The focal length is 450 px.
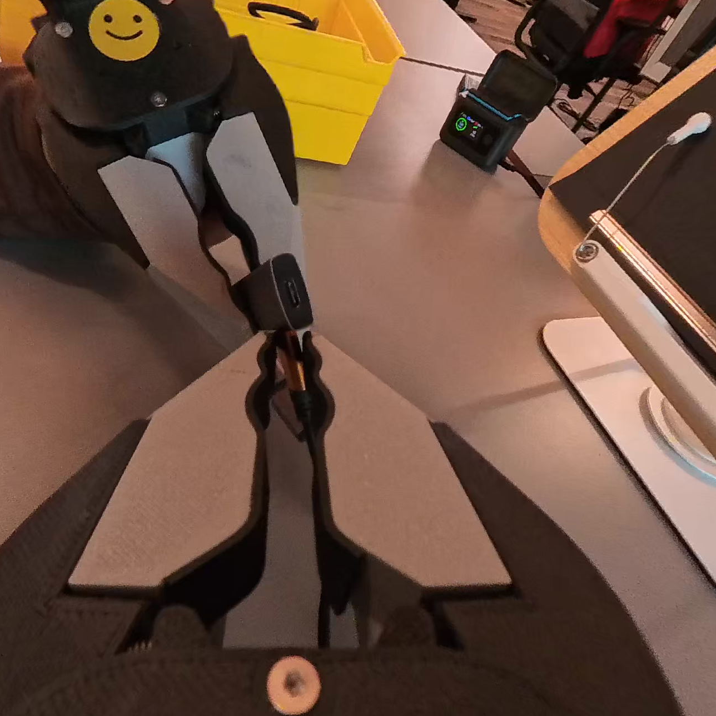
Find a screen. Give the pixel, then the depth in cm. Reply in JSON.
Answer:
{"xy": [486, 121], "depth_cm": 52.1}

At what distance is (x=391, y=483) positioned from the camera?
8.1 centimetres

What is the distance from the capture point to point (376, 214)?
416 millimetres

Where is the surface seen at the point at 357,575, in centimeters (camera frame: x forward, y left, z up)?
(6.9, 0.1, -3.4)

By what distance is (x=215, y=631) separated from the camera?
0.570 feet

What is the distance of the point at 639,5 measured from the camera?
7.158 ft

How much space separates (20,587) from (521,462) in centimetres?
28.7

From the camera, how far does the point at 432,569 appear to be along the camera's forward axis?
2.64 inches

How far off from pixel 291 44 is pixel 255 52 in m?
0.027

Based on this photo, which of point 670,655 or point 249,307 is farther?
point 670,655

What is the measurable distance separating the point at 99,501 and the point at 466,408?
0.267 meters

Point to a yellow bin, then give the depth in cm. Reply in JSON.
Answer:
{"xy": [312, 64], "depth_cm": 35.6}

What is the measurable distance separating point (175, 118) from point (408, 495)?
0.169 metres

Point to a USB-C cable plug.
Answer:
(294, 367)

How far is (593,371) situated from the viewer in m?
0.378

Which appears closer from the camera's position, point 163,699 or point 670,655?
point 163,699

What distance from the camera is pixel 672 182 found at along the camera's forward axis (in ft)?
0.963

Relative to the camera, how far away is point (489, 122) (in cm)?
51.9

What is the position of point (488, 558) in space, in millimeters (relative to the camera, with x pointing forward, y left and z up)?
(70, -19, -31)

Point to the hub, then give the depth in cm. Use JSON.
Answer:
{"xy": [266, 292], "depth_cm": 15.0}
